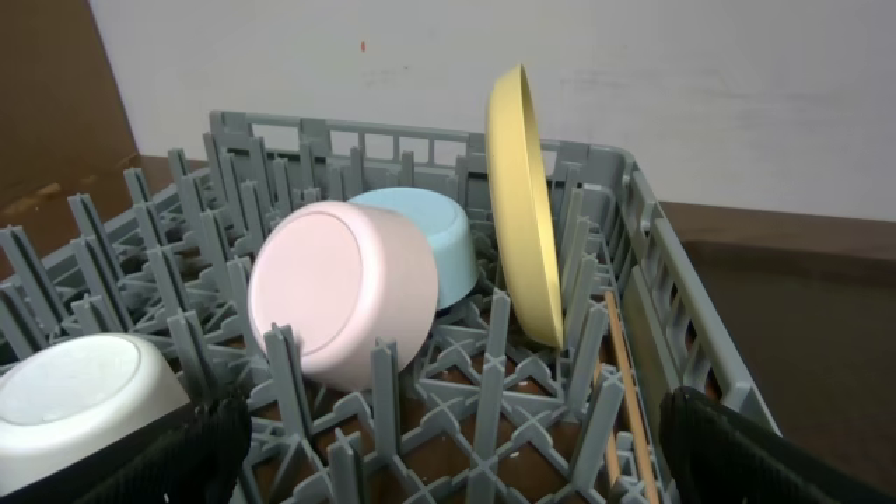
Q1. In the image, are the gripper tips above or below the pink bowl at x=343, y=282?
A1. below

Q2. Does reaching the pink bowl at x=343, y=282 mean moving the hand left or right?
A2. left

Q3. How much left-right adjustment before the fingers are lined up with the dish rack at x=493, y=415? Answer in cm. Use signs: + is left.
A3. -2.2

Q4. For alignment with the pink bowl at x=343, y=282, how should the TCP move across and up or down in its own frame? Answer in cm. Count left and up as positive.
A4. (5.7, -5.0)

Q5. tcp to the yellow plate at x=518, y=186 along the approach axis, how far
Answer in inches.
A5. 5.7

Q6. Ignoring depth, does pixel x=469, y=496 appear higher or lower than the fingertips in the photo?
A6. lower

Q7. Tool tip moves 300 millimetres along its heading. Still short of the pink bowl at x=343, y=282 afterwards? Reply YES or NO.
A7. NO

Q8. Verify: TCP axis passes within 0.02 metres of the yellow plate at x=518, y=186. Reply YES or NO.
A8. NO

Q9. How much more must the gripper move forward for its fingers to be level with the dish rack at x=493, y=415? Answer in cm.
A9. 10.0

